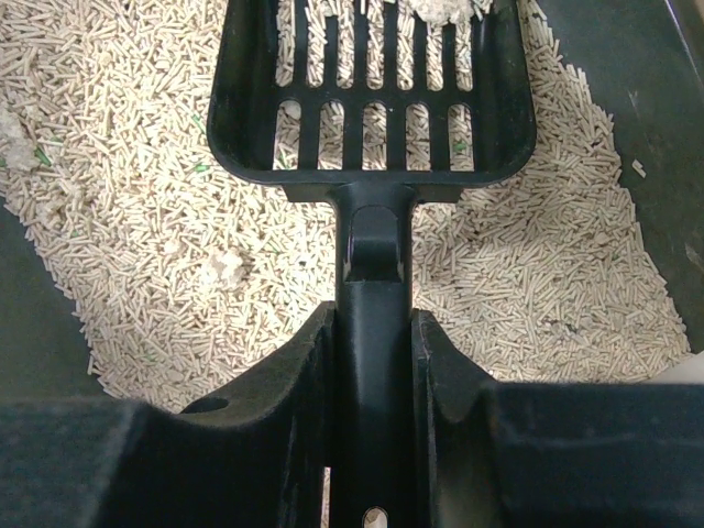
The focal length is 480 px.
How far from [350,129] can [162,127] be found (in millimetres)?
76

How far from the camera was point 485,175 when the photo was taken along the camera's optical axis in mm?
138

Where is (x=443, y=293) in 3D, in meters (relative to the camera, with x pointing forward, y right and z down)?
(0.193, 0.038, 0.012)

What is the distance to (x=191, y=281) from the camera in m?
0.200

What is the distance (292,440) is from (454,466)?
38 millimetres

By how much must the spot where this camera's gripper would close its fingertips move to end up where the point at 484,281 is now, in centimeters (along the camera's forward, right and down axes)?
(3.9, 4.4, -1.1)

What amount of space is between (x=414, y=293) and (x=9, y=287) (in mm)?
157

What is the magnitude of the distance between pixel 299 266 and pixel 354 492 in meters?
0.107

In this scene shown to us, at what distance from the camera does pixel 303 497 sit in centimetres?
8.8

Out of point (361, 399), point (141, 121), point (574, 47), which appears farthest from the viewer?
point (141, 121)

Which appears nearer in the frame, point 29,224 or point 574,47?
point 574,47

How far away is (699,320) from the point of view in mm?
171

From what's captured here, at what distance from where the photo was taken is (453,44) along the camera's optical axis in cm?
17.7

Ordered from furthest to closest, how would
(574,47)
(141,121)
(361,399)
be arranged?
(141,121)
(574,47)
(361,399)

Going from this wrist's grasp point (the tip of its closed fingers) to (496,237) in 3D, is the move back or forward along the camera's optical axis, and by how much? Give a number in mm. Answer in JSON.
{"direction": "forward", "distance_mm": 36}

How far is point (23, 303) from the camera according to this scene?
7.87 inches

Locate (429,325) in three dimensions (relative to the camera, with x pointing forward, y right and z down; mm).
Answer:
(129, 21, 17)

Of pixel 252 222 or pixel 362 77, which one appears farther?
pixel 252 222

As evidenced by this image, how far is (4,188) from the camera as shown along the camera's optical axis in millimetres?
205

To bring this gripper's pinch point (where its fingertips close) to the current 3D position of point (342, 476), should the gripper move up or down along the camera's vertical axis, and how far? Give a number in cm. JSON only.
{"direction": "down", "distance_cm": 3.2}

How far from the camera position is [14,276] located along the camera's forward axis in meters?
0.201

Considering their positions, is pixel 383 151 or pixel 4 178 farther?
pixel 4 178

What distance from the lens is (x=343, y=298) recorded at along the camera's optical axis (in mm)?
129

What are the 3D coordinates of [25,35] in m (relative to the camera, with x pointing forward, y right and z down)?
(0.190, -0.122, -0.086)

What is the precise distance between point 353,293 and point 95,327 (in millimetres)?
139

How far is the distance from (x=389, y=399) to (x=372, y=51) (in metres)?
0.130

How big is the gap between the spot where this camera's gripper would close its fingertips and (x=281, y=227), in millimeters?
70
